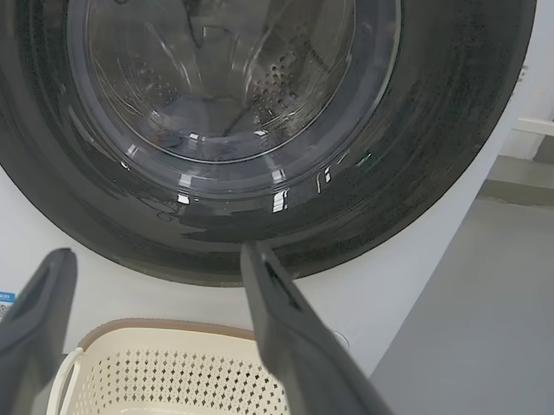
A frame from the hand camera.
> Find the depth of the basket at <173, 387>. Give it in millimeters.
Maybe 543 mm.
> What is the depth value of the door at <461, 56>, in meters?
The depth is 0.375 m.
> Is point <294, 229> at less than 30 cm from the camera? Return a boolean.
False
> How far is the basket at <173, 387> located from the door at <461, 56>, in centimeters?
Roughly 49.0 cm in a straight line.
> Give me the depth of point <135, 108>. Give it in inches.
Around 15.7 in.
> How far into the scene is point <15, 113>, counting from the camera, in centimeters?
It's roughly 33.3 cm from the lens.
